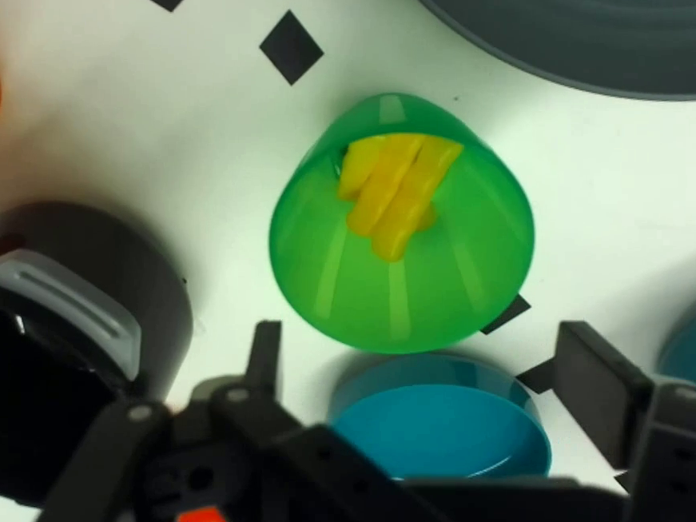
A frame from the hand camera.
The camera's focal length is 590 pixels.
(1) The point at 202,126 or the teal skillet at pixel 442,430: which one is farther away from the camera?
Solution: the teal skillet at pixel 442,430
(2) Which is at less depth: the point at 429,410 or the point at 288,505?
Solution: the point at 288,505
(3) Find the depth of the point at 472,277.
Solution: 0.203 meters
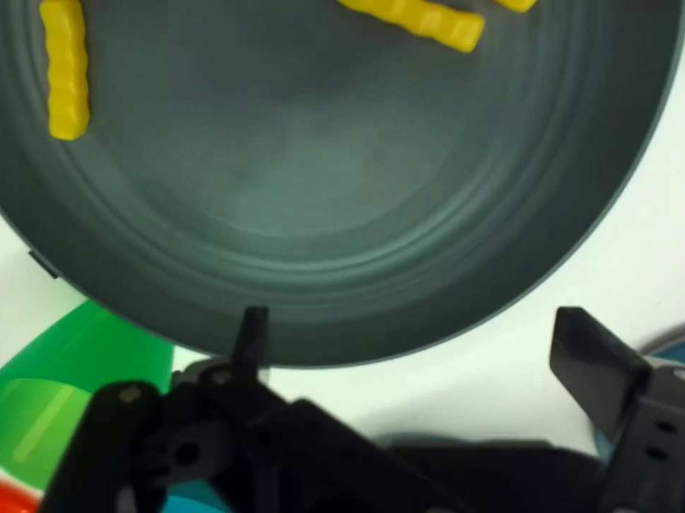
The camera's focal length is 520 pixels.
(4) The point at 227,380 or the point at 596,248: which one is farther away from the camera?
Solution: the point at 596,248
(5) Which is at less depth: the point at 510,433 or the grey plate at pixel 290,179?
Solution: the grey plate at pixel 290,179
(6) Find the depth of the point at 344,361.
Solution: 0.236 meters
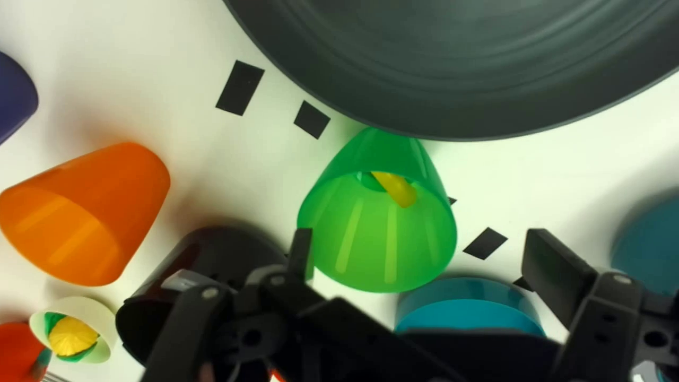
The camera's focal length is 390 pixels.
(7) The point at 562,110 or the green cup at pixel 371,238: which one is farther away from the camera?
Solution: the green cup at pixel 371,238
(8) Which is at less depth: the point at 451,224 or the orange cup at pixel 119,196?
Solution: the point at 451,224
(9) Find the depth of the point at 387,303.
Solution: 0.334 meters
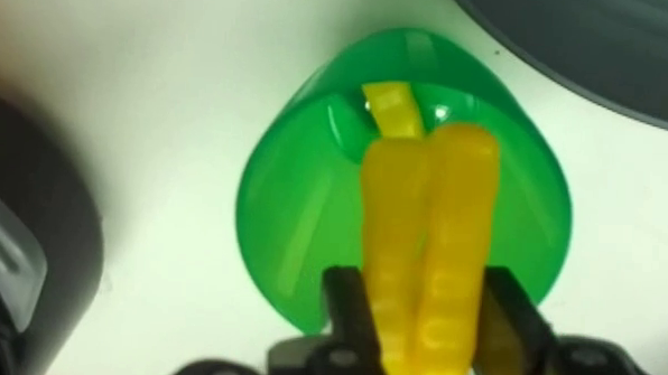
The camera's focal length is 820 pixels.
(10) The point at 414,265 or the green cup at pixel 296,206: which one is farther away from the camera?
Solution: the green cup at pixel 296,206
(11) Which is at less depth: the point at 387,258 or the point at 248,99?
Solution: the point at 387,258
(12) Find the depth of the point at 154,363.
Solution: 0.328 meters
